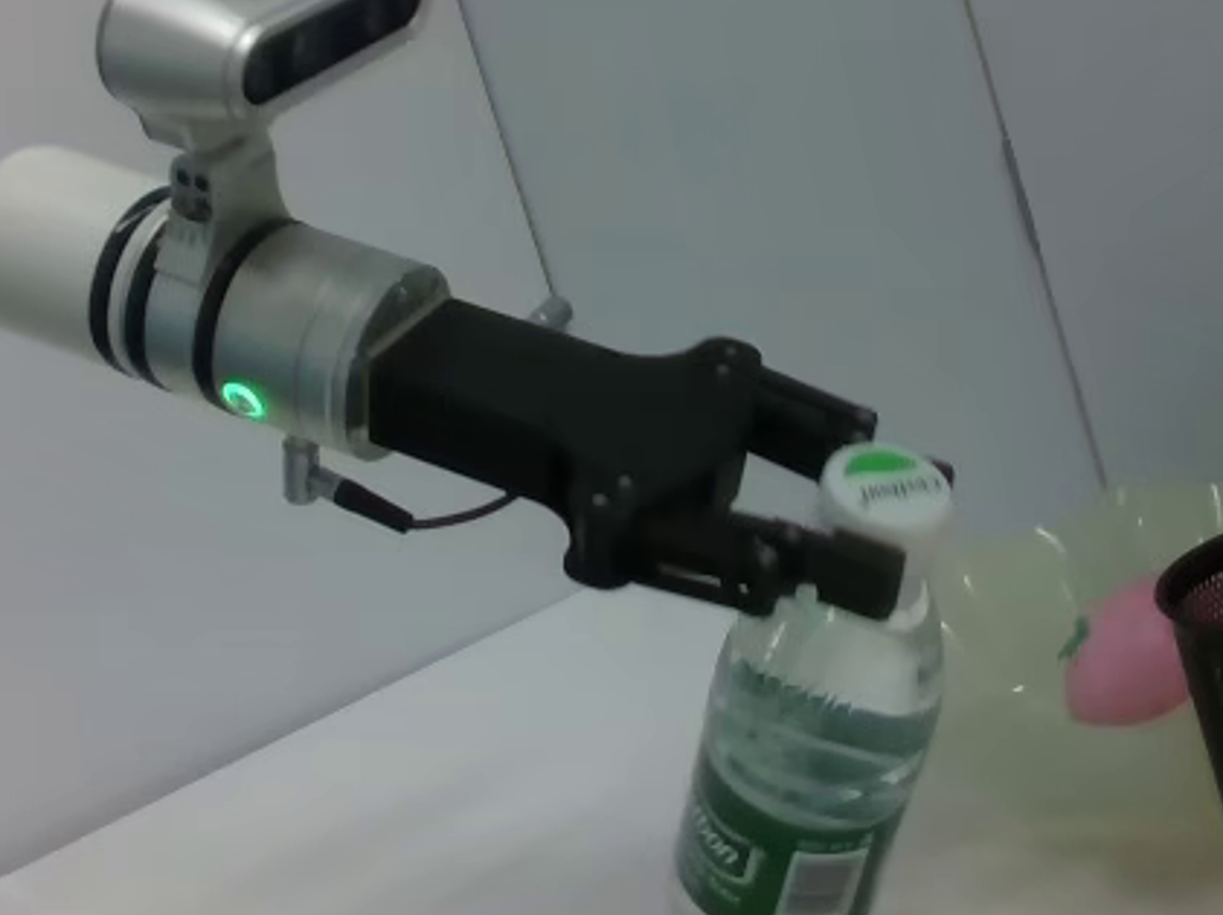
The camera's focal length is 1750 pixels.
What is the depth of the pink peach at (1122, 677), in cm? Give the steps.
True span: about 4.3 cm
Edges: (1103, 602), (1135, 723)
Apparent span = sqrt((1135 - 1103)^2 + (723 - 602)^2) = 125 px
Depth = focal length * true span / apparent span = 1750 * 4.3 / 125 = 60.2 cm
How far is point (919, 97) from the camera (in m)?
0.75
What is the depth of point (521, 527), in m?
1.04
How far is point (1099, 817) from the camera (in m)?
0.56
